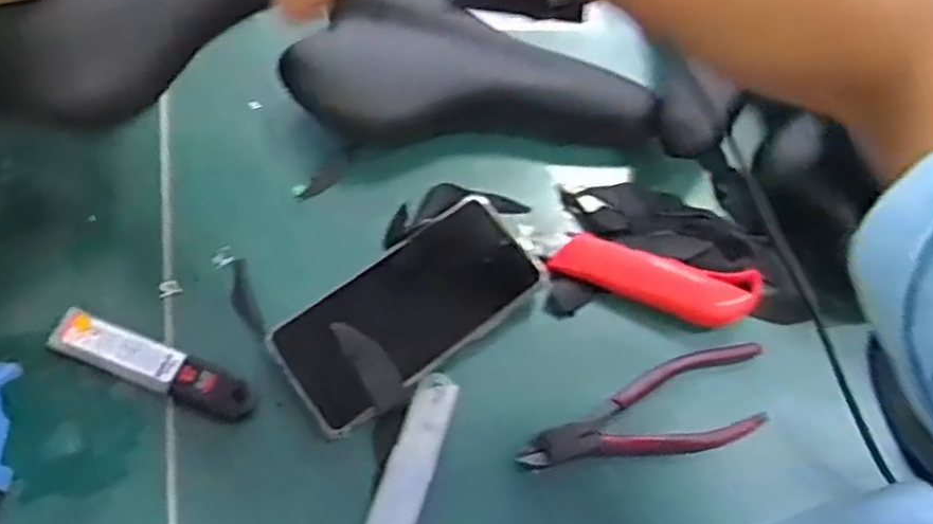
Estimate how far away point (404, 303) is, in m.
0.481
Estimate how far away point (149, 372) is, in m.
0.461
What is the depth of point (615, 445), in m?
0.466
